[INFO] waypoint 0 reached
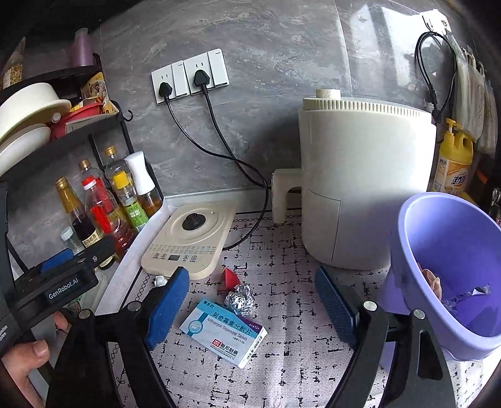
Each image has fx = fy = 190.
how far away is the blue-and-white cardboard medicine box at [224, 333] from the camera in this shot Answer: By my estimate, the blue-and-white cardboard medicine box at [224, 333] is 8.5 in from the camera.
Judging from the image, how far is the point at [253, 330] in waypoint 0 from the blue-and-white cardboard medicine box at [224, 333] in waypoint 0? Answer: Measured point to point, the point at [253, 330] in waypoint 0 and the blue-and-white cardboard medicine box at [224, 333] in waypoint 0 are 1.5 in apart.
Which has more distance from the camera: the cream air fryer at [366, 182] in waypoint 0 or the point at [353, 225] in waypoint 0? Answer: Of the point at [353, 225] in waypoint 0 and the cream air fryer at [366, 182] in waypoint 0, the one with the larger depth is the point at [353, 225] in waypoint 0.
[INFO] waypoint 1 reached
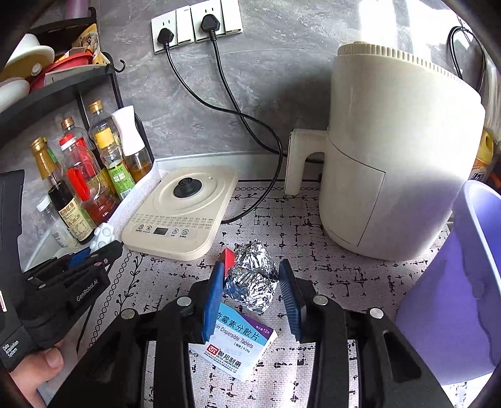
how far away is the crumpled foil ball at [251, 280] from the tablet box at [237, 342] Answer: The estimated distance from the crumpled foil ball at [251, 280] to the tablet box at [237, 342] is 3.5 in.
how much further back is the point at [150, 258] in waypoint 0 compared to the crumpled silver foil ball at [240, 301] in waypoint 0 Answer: Depth-wise, the point at [150, 258] in waypoint 0 exceeds the crumpled silver foil ball at [240, 301] in waypoint 0 by 4.3 in.
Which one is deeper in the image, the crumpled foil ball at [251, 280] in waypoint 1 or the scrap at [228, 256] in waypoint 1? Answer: Of the scrap at [228, 256] in waypoint 1 and the crumpled foil ball at [251, 280] in waypoint 1, the more distant from the viewpoint is the scrap.
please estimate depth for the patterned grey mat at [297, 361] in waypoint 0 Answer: The range from the camera to the patterned grey mat at [297, 361] in waypoint 0 is 7.3 in.
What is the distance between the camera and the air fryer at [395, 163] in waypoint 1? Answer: The camera sees the air fryer at [395, 163] in waypoint 1 at a depth of 5.4 in.
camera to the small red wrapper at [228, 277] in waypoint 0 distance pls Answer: The small red wrapper at [228, 277] in waypoint 0 is at a depth of 11.3 in.
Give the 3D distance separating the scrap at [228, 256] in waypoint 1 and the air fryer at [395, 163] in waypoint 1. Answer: As the crow flies, the scrap at [228, 256] in waypoint 1 to the air fryer at [395, 163] in waypoint 1 is 8.2 in.
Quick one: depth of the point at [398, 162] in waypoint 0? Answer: Seen from the camera, the point at [398, 162] in waypoint 0 lies at a depth of 6.4 in.
